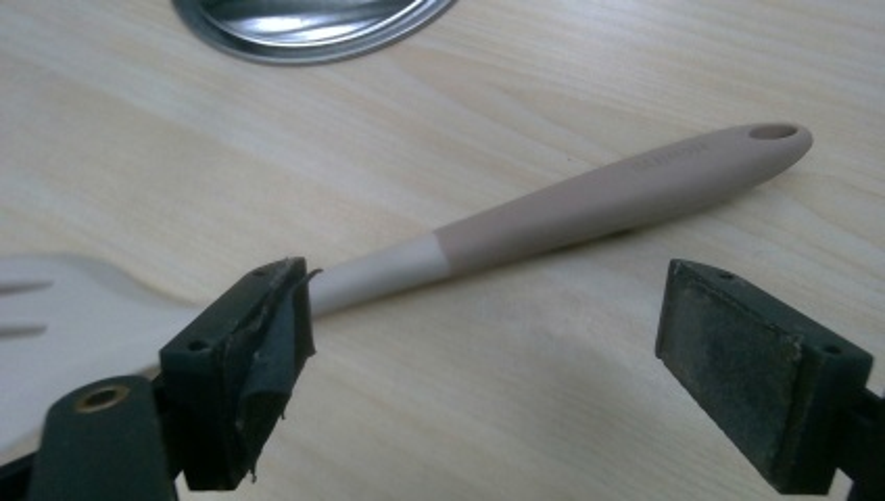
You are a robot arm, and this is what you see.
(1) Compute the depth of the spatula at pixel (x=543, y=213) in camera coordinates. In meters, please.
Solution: 0.142 meters
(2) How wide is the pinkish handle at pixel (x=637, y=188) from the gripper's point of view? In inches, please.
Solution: 0.8 inches
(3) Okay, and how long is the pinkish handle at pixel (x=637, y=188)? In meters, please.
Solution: 0.119 meters
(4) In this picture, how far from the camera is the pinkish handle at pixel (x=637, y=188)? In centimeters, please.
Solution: 13.9 centimeters
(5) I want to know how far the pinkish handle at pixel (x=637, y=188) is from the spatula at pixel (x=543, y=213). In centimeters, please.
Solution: 2.9 centimeters
